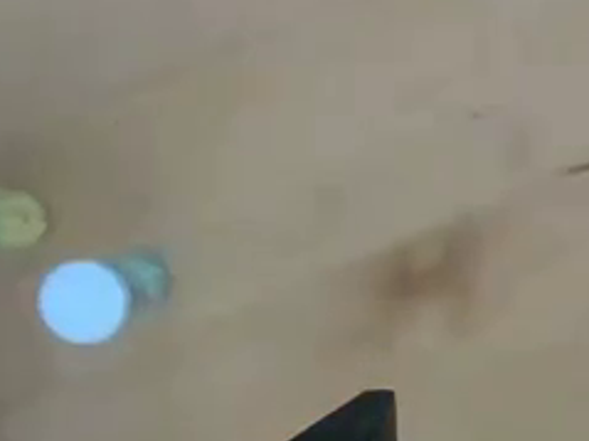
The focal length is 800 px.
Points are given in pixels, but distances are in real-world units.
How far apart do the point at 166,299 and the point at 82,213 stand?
0.148 ft

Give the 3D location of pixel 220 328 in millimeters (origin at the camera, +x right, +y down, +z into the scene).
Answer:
(-28, 43, 329)

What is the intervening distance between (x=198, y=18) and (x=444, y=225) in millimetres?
122

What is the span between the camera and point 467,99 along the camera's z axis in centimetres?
31.5

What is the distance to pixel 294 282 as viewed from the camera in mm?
325

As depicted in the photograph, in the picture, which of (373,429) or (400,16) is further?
(400,16)

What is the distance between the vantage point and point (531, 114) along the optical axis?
0.312 meters

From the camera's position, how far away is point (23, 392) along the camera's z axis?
33.9cm

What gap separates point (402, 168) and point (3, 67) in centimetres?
15.3

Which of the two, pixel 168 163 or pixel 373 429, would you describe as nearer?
pixel 373 429

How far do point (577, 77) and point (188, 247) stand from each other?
168 millimetres

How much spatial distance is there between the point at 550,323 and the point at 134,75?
7.45 inches

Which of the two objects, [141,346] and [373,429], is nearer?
[373,429]

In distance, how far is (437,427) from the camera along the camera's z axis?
1.054 feet

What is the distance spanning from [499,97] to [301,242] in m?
0.097

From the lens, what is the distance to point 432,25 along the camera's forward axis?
315 millimetres

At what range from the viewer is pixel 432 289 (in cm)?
31.9

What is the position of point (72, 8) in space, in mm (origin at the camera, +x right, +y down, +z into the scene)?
(-79, -78, 330)

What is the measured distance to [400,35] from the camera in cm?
31.7

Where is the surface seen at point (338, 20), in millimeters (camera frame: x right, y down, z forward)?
(19, -77, 319)

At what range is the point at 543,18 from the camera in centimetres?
31.0
